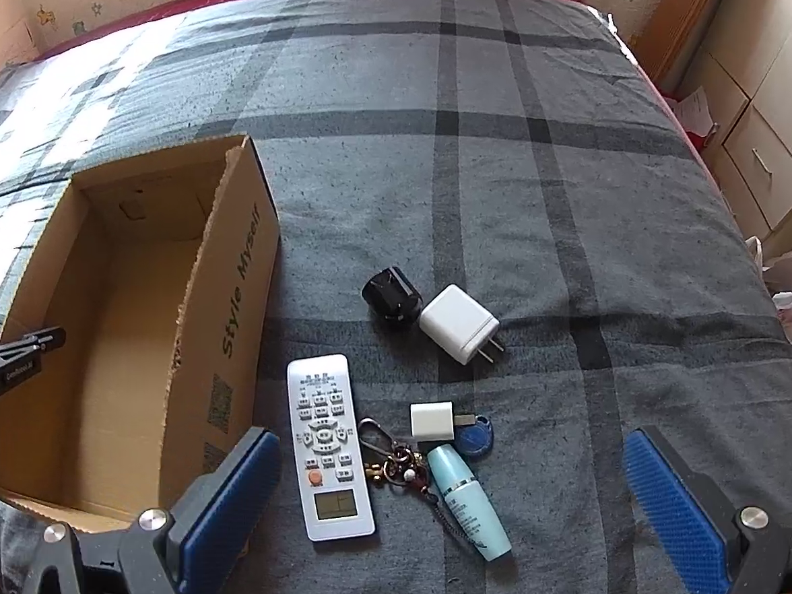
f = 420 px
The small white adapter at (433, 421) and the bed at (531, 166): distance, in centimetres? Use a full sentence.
The estimated distance from the bed at (531, 166) to the small white adapter at (433, 421) is 30.9 centimetres.

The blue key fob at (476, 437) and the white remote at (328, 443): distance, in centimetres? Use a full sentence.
The estimated distance from the white remote at (328, 443) to the blue key fob at (476, 437) is 10.5 centimetres.

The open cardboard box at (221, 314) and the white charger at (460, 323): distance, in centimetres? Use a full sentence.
The estimated distance from the white charger at (460, 323) to the open cardboard box at (221, 314) is 17.4 centimetres.

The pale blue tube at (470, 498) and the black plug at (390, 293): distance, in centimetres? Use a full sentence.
The estimated distance from the black plug at (390, 293) to the pale blue tube at (470, 498) is 16.1 centimetres.

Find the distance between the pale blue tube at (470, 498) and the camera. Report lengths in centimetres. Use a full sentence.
The range from the camera to the pale blue tube at (470, 498) is 25.3 centimetres.

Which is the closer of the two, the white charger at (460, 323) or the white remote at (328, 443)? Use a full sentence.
Looking at the white charger at (460, 323) and the white remote at (328, 443), what sits nearer the lens is the white remote.

